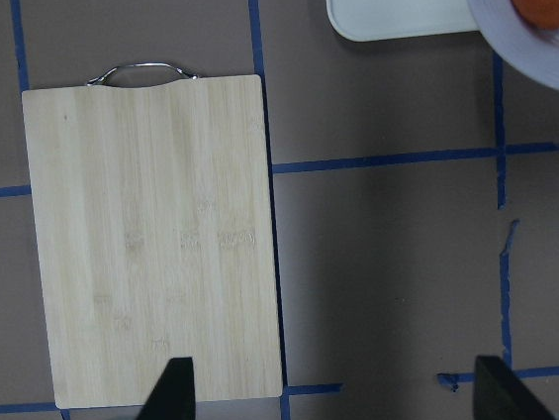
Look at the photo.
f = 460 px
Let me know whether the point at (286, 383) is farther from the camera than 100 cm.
No.
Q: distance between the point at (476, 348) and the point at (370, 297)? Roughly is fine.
~12 cm.
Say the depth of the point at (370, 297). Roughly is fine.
~48 cm.
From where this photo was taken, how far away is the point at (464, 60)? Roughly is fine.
~45 cm.
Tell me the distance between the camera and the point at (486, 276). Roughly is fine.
~47 cm.
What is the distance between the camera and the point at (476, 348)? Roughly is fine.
~48 cm.
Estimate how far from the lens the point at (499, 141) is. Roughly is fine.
~45 cm.
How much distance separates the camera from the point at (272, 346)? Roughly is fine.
~48 cm.
